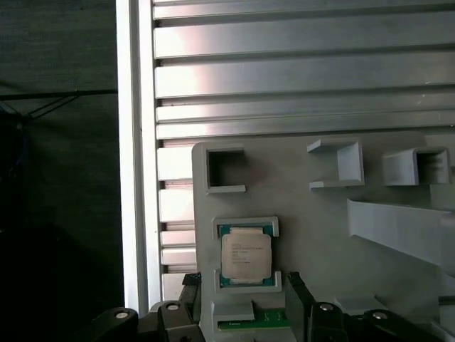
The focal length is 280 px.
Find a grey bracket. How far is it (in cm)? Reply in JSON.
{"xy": [419, 165], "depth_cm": 24.3}
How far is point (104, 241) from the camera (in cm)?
111.5
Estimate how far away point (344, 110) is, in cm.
26.9
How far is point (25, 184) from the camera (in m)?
1.136
